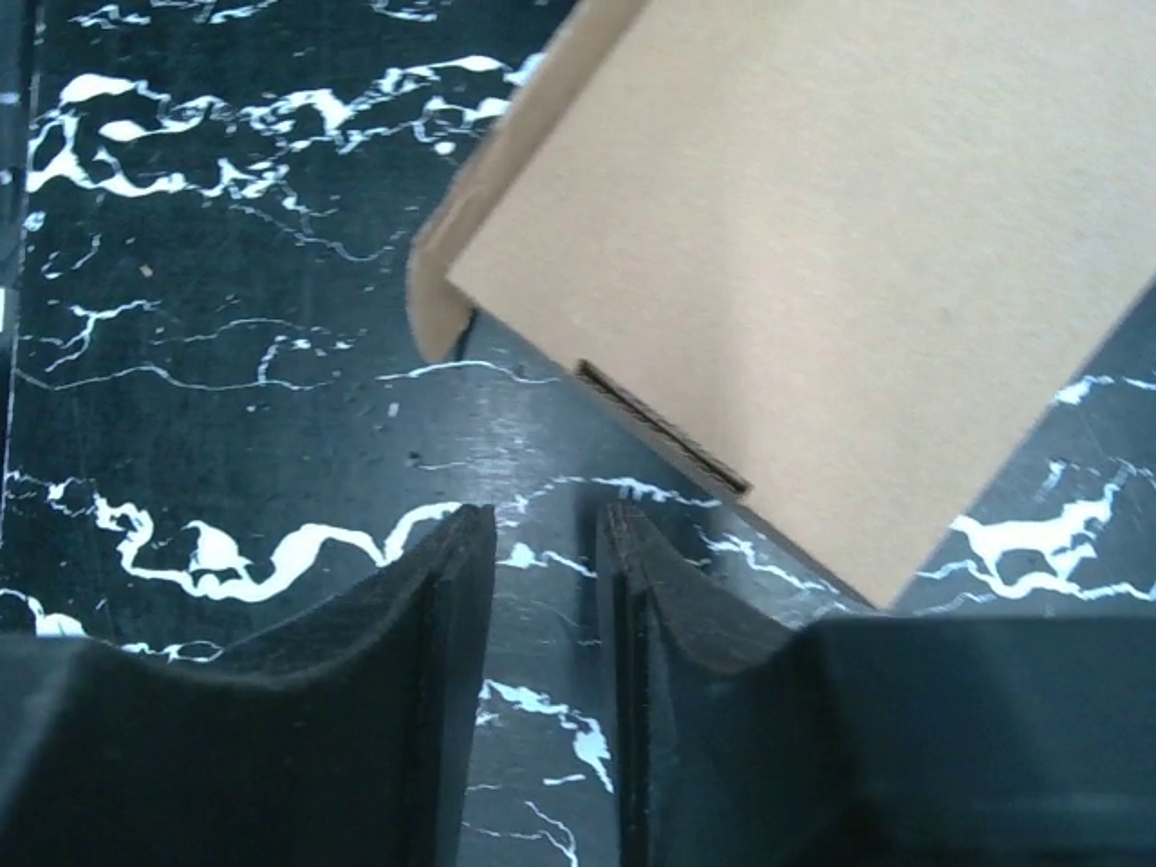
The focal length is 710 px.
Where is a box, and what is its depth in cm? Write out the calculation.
Position in the image: (828, 235)
Edge pixels: (549, 48), (1094, 347)
Size in pixels = √((1094 − 549)² + (347 − 48)²) = 622 px
Actual size ≈ 14.3 cm
Distance from the camera = focal length × actual size ÷ size in pixels = 710 × 14.3 ÷ 622 = 16.3 cm
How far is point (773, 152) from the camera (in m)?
0.164
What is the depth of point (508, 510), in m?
0.204
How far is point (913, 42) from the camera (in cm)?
16.0
